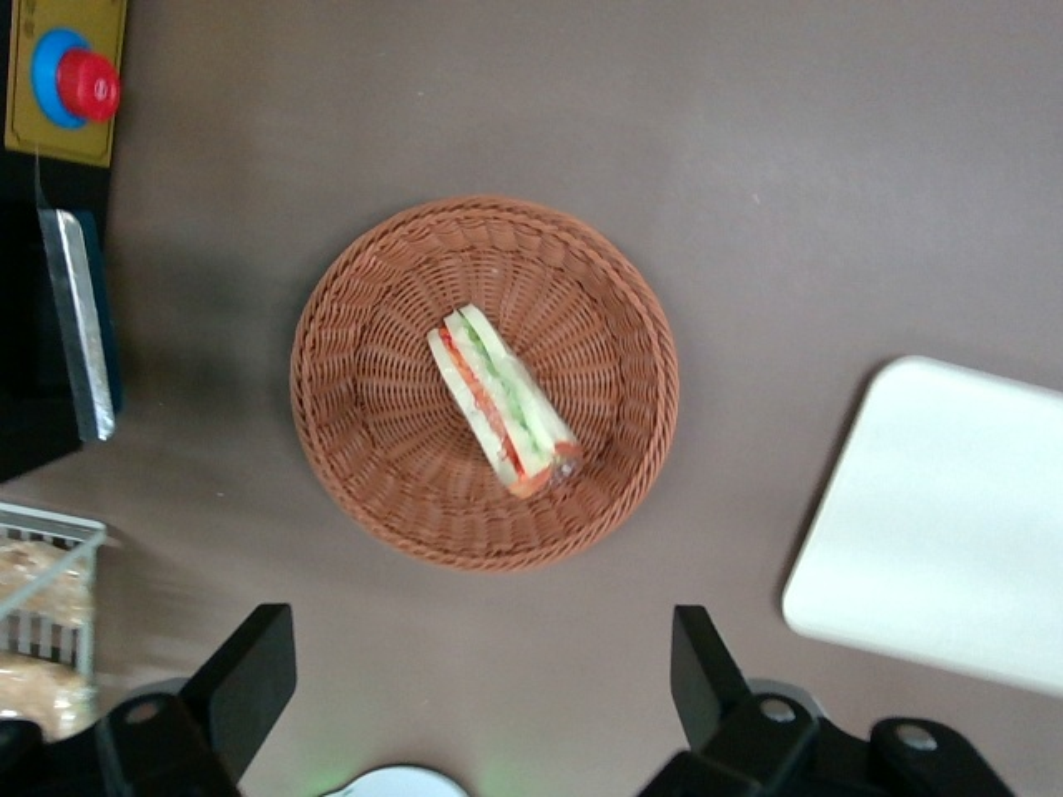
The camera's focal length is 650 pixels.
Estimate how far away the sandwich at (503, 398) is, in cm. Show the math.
True size ≈ 5.3 cm
Endpoints: (468, 422), (532, 380)
Size in the image = √((532 − 468)² + (422 − 380)²) = 77 px
Depth = focal length × true size ÷ size in the image = 650 × 5.3 ÷ 77 = 44.7 cm
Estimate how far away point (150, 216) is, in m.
0.506
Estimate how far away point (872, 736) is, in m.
0.099
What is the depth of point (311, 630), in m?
0.609
